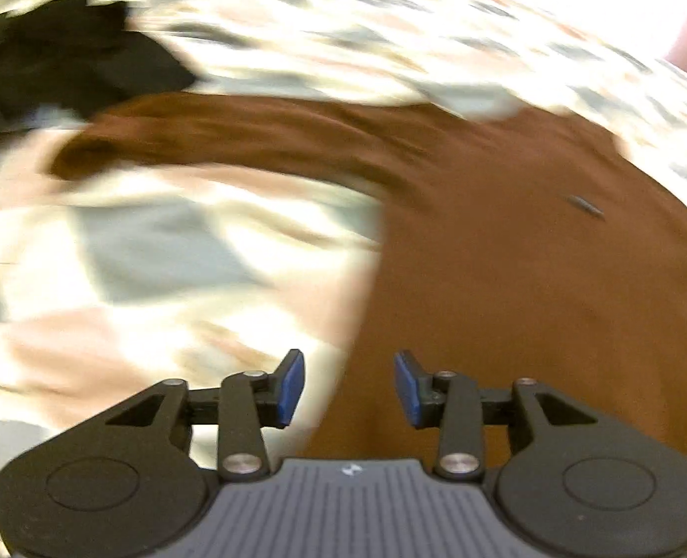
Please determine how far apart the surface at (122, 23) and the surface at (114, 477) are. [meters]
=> 0.576 m.
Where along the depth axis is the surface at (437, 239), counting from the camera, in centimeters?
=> 30.2 cm.
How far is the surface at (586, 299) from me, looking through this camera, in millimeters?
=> 269 mm.
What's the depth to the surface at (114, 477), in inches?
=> 2.0 in.
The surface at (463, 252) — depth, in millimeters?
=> 295 mm.
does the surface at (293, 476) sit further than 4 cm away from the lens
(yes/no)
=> Yes.
